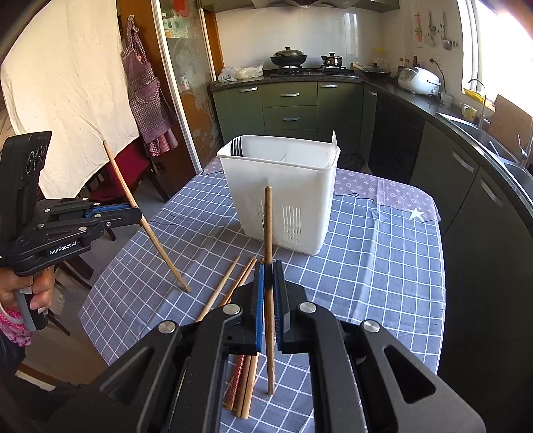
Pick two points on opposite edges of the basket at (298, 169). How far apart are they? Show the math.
Physical size ≈ 16.4 cm
Opposite edges: (278, 136), (280, 246)
Size in the image = sqrt((280 - 278)^2 + (246 - 136)^2) = 110 px
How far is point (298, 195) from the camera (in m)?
0.231
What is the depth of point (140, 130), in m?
1.051
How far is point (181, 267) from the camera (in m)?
0.321
